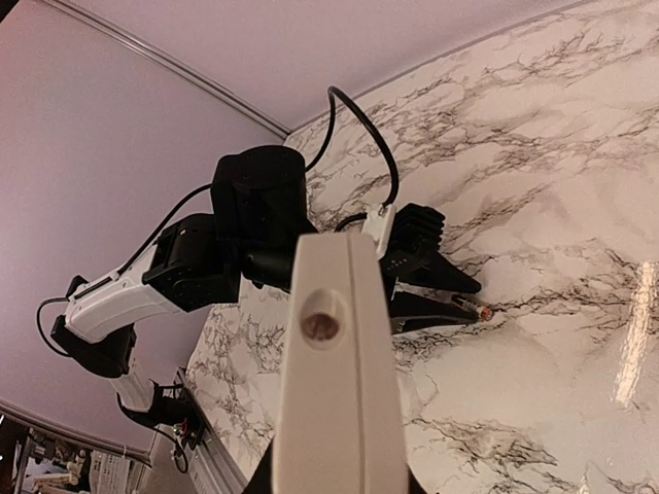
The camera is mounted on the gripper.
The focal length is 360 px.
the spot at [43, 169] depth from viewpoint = 26.8 inches
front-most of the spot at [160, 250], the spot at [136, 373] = The spot at [160, 250]
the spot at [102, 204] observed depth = 30.2 inches
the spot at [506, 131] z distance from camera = 13.2 inches
